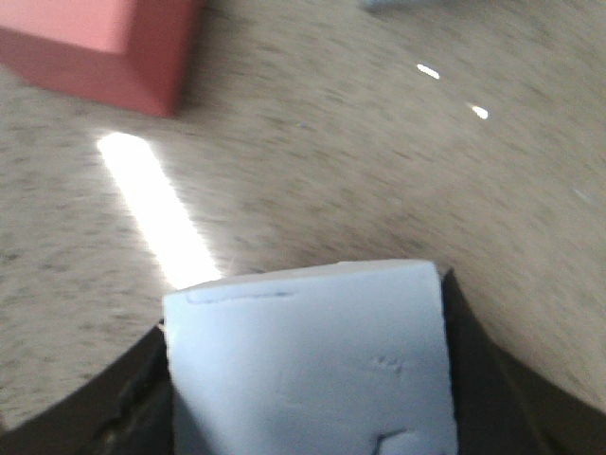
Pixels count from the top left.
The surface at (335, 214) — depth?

19 centimeters

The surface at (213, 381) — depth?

10 centimeters

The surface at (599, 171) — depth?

20 centimeters

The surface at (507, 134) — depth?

20 centimeters

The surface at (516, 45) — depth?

20 centimeters

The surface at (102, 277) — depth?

18 centimeters

